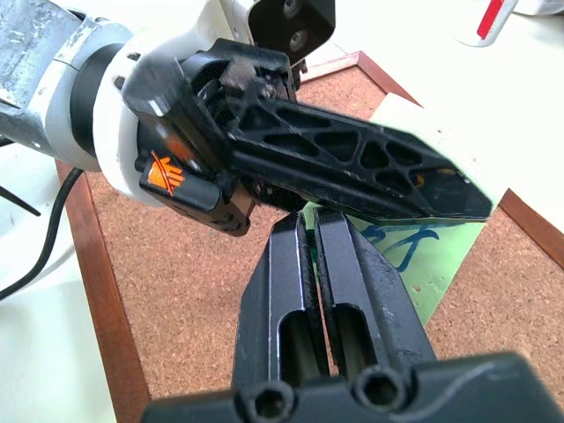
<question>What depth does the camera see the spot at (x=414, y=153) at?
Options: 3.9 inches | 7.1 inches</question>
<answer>3.9 inches</answer>
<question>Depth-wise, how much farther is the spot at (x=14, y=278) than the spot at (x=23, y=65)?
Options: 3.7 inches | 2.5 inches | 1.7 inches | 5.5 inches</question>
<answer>3.7 inches</answer>
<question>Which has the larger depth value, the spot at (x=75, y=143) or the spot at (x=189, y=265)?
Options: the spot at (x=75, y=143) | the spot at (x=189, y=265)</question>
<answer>the spot at (x=189, y=265)</answer>
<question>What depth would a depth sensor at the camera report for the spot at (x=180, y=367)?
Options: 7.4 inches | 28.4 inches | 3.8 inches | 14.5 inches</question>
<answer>7.4 inches</answer>
